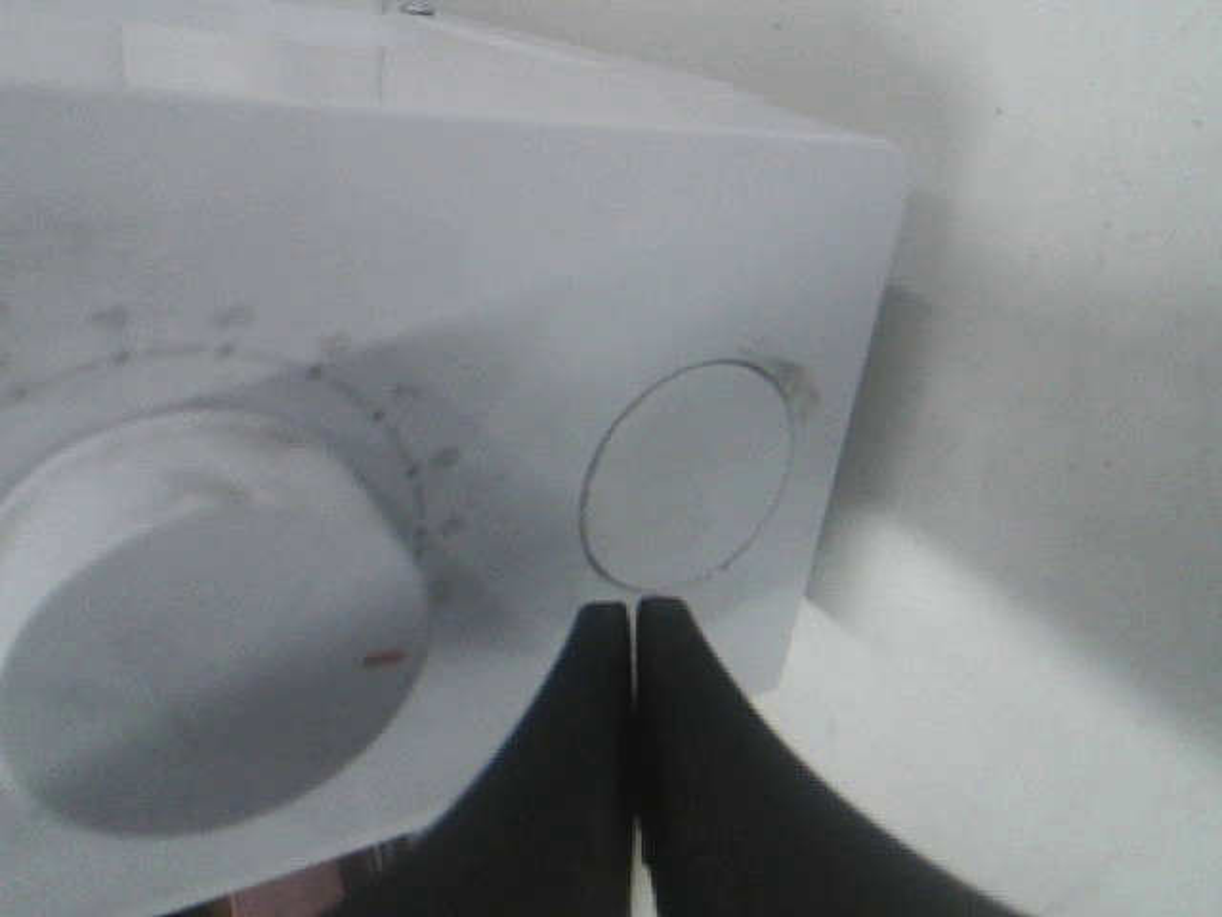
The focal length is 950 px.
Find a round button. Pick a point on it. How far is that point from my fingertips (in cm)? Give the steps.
Where the fingertips would meet: at (613, 672), depth ~ 12.0 cm
Round button: at (688, 472), depth ~ 12.4 cm
Forward = object depth - fingertip depth = 12.4 - 12.0 = 0.4 cm
Right of the fingertips ~ 1.0 cm
Down from the fingertips ~ -2.5 cm
Distance = sqrt(forward**2 + right**2 + down**2) = sqrt(0.4**2 + 1.0**2 + (-2.5)**2) = 2.7 cm
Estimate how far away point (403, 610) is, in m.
0.091
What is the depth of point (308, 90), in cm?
9.0
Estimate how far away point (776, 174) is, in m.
0.112
